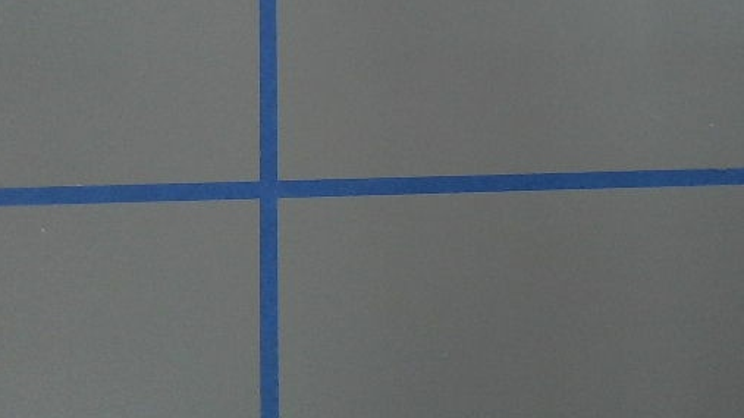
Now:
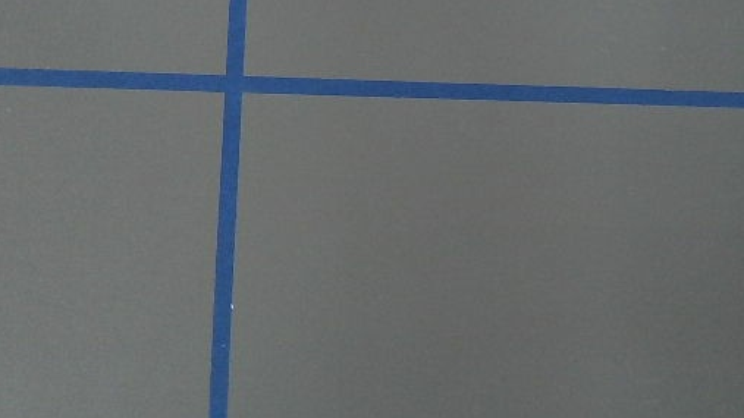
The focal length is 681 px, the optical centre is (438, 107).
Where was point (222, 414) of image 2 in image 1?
out of view
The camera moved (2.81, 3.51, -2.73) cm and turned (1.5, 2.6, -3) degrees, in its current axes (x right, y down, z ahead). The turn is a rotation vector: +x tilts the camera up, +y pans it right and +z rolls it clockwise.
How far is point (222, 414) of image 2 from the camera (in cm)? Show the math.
In image 1: out of view, so can't triangulate
Depth ≈ 38.7 cm
